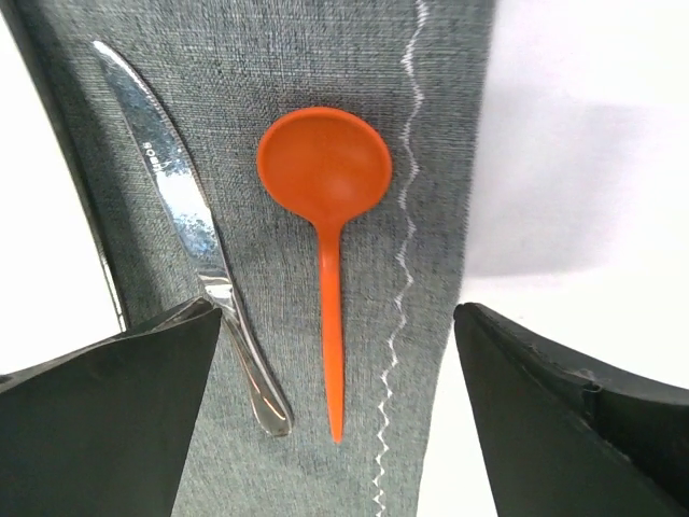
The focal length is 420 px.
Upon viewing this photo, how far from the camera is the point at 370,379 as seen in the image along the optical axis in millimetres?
196

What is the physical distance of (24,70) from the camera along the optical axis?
0.379ft

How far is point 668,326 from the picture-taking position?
169mm

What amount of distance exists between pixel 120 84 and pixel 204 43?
1.21 inches

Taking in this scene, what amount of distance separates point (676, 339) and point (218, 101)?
0.199 metres

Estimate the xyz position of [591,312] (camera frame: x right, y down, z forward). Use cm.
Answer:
(10.0, 2.3, 16.7)

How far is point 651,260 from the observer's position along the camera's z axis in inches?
5.98

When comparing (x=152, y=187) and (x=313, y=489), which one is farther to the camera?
(x=313, y=489)

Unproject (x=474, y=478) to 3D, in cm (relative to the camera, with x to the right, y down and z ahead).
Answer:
(7.5, 12.7, 23.7)

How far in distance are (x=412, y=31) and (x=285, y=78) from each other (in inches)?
1.50

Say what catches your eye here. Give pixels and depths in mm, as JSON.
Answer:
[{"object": "steel knife", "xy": [190, 214], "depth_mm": 151}, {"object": "orange spoon", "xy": [325, 172], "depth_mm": 131}]

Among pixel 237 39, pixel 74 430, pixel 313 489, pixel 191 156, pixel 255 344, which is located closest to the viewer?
pixel 74 430

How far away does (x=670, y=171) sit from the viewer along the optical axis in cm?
13.3

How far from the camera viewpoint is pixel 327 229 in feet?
0.483

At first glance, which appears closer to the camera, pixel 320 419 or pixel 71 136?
pixel 71 136

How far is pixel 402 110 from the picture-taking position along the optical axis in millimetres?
128

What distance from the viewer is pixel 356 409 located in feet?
0.686

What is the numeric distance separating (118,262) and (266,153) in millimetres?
84
